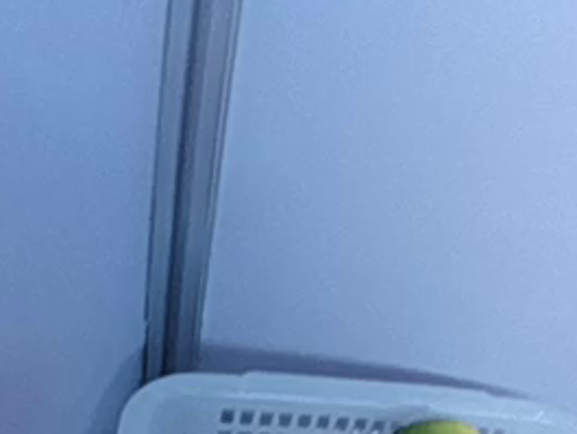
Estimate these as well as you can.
greater camera distance (point (253, 400), point (44, 184)) = Point (253, 400).
point (173, 402) z-depth = 14.2 in.
point (22, 328) or point (388, 123) in front = Point (22, 328).
